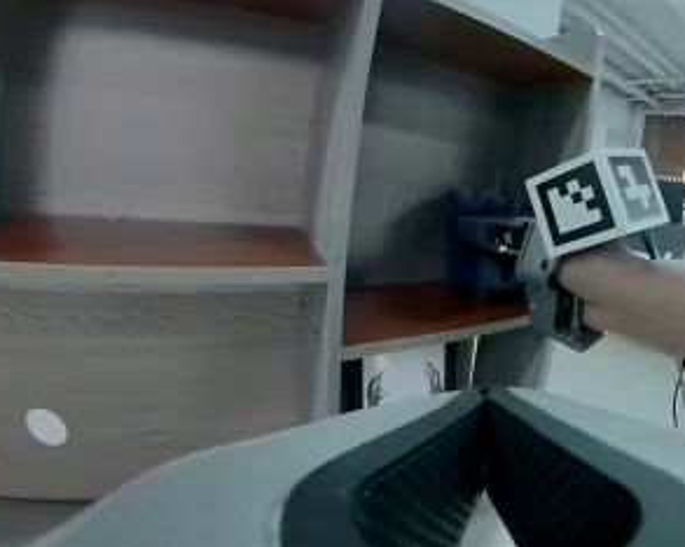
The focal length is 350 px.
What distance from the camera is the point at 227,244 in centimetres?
29.5

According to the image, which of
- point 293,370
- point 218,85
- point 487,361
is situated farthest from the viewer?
point 487,361

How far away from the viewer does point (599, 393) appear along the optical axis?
1675 millimetres

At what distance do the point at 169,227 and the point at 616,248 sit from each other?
370mm

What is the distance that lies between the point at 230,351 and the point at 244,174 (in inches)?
7.28

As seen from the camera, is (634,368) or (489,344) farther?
(634,368)

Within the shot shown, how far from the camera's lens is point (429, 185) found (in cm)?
40.9

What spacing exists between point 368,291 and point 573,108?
309 millimetres

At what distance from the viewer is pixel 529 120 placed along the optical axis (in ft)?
1.196

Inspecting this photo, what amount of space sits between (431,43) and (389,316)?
27.1 cm

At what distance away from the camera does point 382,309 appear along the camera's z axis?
355 mm

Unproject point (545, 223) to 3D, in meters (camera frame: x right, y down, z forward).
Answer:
(0.146, -0.035, 0.227)

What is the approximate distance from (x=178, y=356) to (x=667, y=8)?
3.726 meters

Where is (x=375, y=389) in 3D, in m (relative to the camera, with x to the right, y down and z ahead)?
(0.037, 0.150, 0.466)

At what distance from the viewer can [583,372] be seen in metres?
1.879

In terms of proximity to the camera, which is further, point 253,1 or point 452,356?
point 452,356

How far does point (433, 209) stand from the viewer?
1.376 ft

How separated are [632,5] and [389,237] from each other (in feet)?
11.350

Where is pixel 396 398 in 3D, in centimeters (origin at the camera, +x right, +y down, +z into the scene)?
(6.4, 16.9, 47.6)

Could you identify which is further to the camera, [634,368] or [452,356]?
[634,368]

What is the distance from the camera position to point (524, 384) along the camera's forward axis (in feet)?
1.342

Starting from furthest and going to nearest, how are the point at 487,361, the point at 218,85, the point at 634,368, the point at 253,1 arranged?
the point at 634,368, the point at 487,361, the point at 218,85, the point at 253,1

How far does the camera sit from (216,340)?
1.302ft
